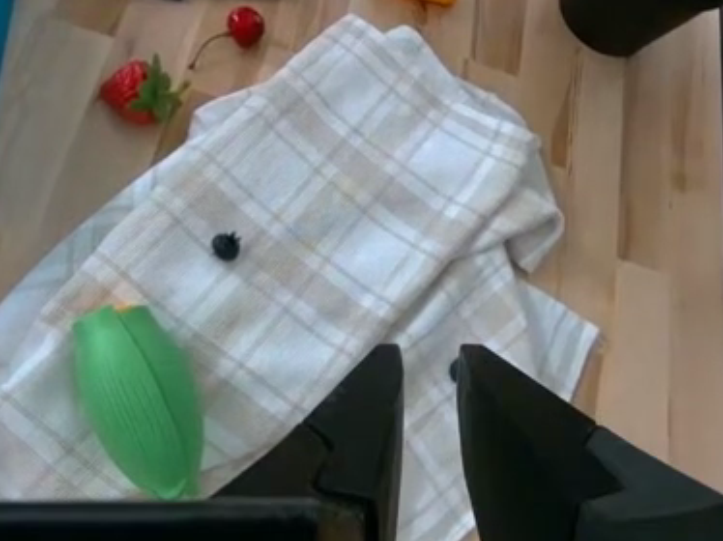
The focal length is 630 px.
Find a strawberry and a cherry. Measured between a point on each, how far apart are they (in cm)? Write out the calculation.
Strawberry: pixel (140, 95), depth ≈ 34.5 cm
Cherry: pixel (248, 28), depth ≈ 38.9 cm
Gap in the image plane ≈ 7.4 cm
Depth gap = 38.9 − 34.5 = 4.4 cm
Straight-line distance = √(gap in the image plane² + depth gap²) = √(7.4² + 4.4²) = 8.6 cm
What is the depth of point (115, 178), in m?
0.348
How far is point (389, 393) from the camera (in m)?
0.084
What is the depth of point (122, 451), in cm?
26.4
